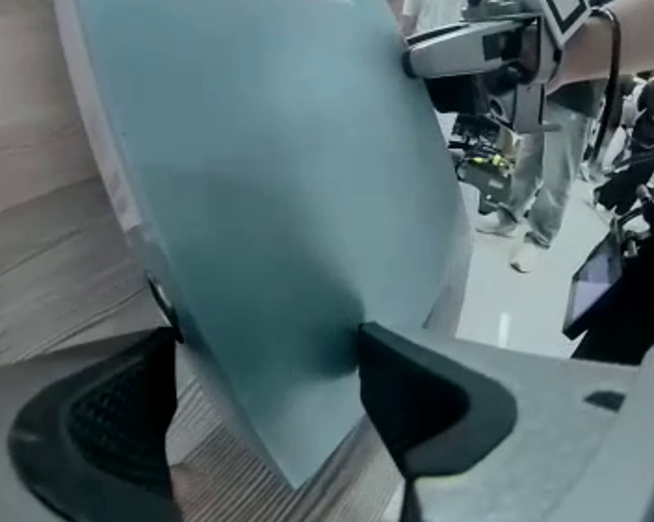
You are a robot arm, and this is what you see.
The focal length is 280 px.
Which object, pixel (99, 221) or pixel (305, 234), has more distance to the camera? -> pixel (99, 221)
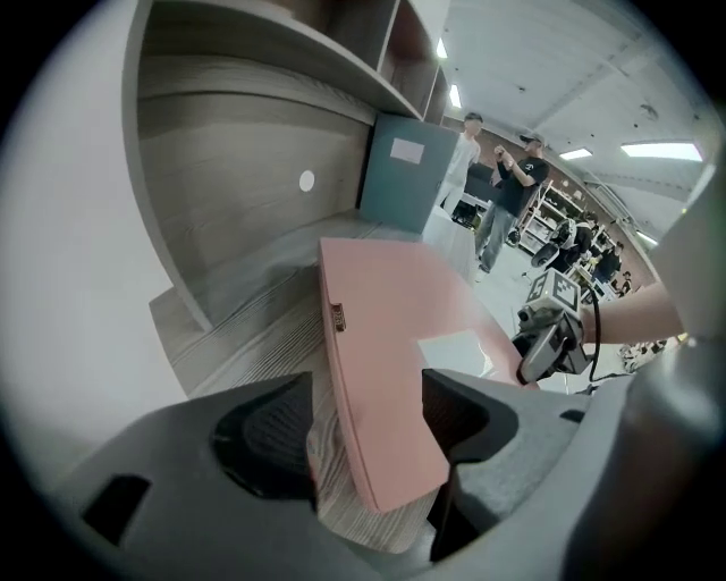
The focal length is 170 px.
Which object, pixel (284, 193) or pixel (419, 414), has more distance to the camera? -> pixel (284, 193)
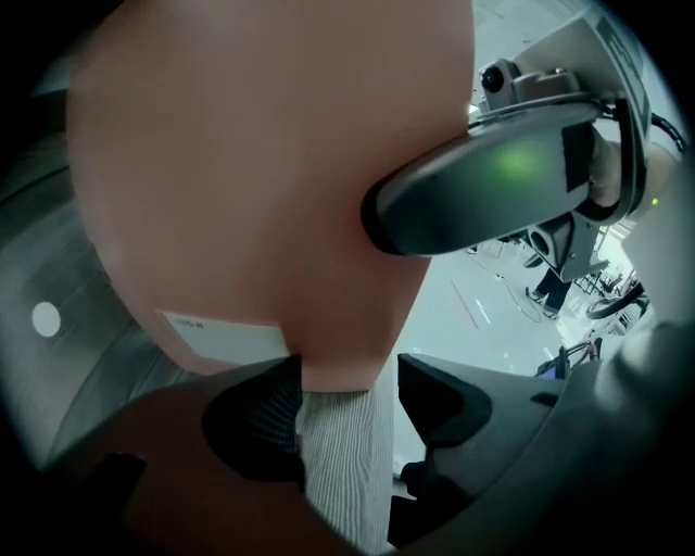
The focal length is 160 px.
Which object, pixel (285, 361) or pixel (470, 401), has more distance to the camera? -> pixel (285, 361)
